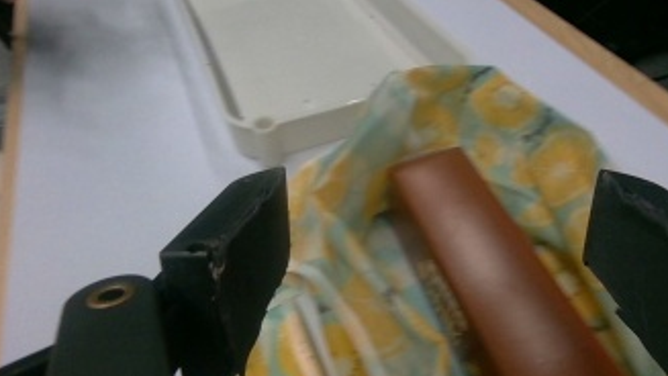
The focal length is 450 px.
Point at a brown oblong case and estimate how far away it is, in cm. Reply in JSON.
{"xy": [503, 291], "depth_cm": 20.8}
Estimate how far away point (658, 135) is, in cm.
38.8
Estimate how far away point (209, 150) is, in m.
0.335
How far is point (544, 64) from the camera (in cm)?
45.3
